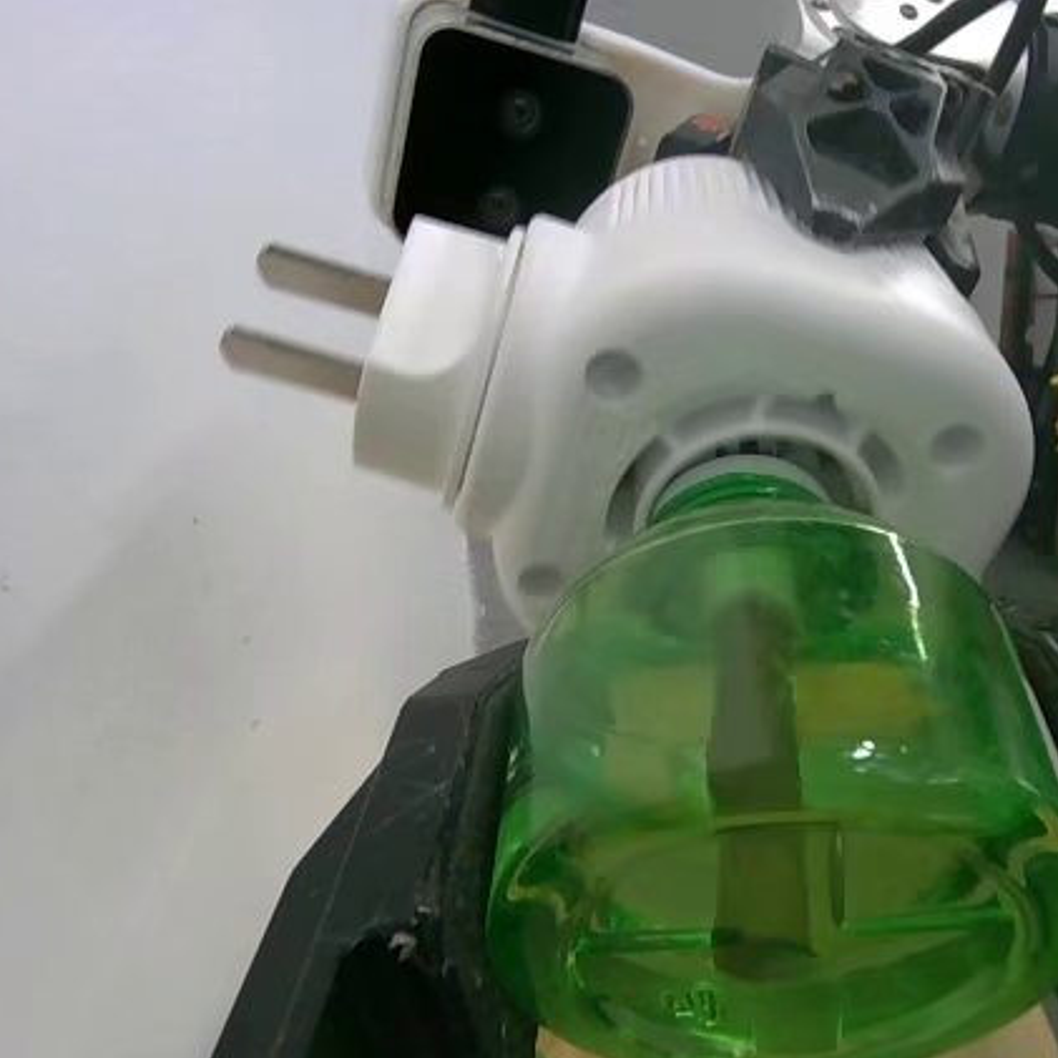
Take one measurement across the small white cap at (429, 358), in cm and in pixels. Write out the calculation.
True size ≈ 1.2 cm
Opposite edges: (372, 343), (489, 374)
Size in the image = √((489 − 372)² + (374 − 343)²) = 121 px
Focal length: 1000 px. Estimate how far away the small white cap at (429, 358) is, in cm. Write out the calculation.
Distance from the camera = focal length × true size / size in the image = 1000 × 1.2 / 121 = 9.9 cm
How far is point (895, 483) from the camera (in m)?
0.112
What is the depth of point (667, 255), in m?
0.100
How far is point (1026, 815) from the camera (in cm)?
6.6
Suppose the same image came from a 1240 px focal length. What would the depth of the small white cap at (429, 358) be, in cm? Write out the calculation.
Distance from the camera = focal length × true size / size in the image = 1240 × 1.2 / 121 = 12.3 cm
